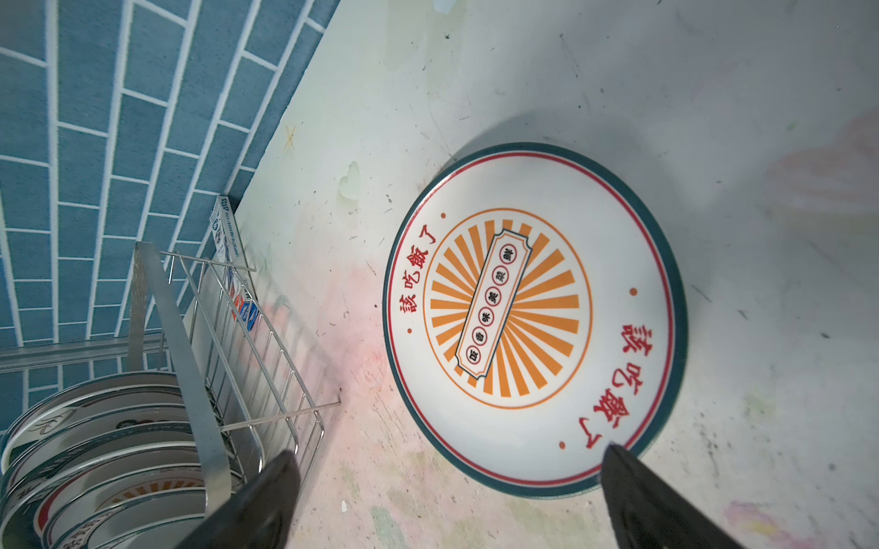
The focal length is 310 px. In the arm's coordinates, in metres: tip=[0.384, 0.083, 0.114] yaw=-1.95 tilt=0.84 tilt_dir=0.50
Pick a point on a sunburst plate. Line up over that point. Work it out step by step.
Sunburst plate: pixel (533, 314)
Where the gripper would land: (554, 393)
Gap right in the picture: about -0.011 m
Gap up in the picture: about 0.039 m
Picture right, in the arm's axes = (cos(yaw), sin(yaw)) = (cos(-1.95), sin(-1.95)) = (-0.370, -0.929)
Picture up, in the arm's axes = (-sin(yaw), cos(yaw)) = (0.929, -0.370)
Move = gap right * picture right + gap up * picture up = -0.011 * (-0.370, -0.929) + 0.039 * (0.929, -0.370) = (0.040, -0.004) m
New position = tip + move = (0.384, 0.083) + (0.040, -0.004) = (0.424, 0.079) m
Distance to move = sqrt(0.040^2 + (-0.004)^2) = 0.040 m
Lined up already (within 0.02 m)? 0.040 >= 0.02, so no
